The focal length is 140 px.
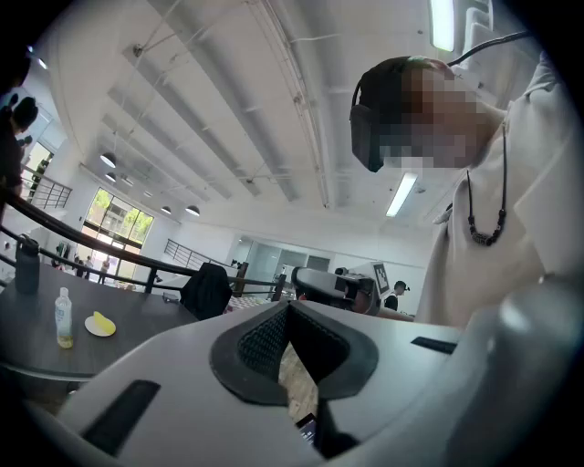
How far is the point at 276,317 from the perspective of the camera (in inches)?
3.43

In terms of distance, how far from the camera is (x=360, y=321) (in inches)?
2.68

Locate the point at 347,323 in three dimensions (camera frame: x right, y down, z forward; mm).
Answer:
(32, 53, 69)

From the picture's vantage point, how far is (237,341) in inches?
2.07

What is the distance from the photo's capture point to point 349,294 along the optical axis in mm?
197

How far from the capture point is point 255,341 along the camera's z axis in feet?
0.21

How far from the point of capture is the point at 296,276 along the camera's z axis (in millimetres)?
198

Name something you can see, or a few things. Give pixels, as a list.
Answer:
- clear bottle (63, 317)
- dark table (147, 319)
- small white plate (90, 327)
- dark bottle (27, 265)
- black jacket (209, 290)

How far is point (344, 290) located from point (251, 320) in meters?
0.16

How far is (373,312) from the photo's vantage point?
0.588 feet

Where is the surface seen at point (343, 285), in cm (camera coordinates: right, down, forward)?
(7.7, 8.0, 19.5)

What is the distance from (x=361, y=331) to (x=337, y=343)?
14 mm

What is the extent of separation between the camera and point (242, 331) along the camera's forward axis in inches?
2.43

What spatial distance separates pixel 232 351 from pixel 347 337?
5.4 centimetres
